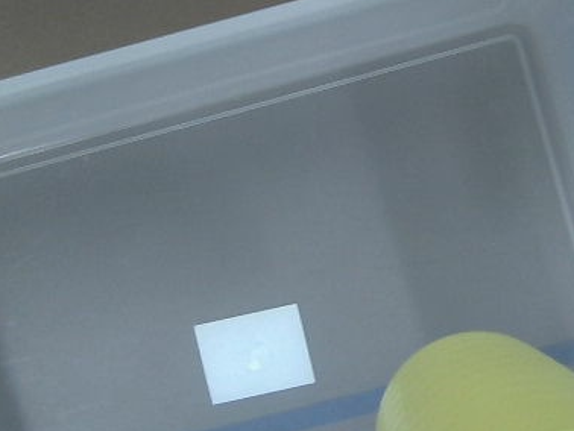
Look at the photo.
Q1. Of pixel 32,96 and the white label near 251,355, which one is farther from the camera?
A1. white label near 251,355

Q2. Camera distance of pixel 8,324 (inches)? Number only.
A2. 12.4

Q3. Taking 10 inches as the threshold, is pixel 444,392 beyond it from the camera?
A3. No

